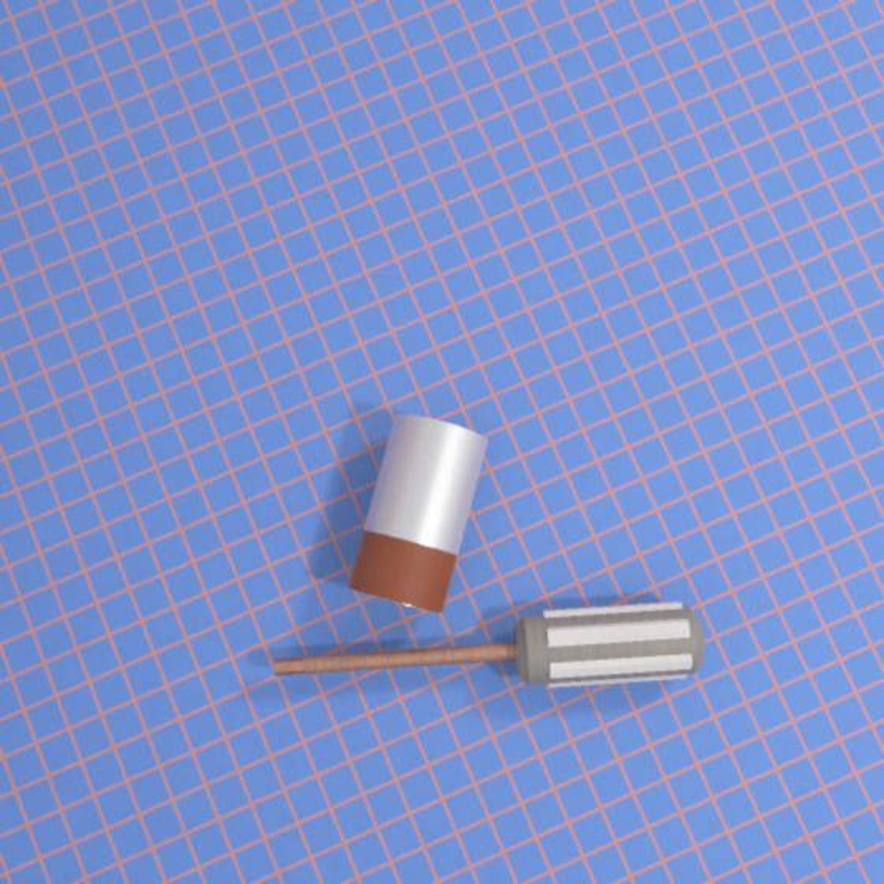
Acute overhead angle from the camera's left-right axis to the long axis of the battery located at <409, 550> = 75 degrees
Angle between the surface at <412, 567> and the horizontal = 13 degrees
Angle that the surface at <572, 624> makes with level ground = 53 degrees
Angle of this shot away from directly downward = 8 degrees
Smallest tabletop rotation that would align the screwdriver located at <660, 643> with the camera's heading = 88 degrees
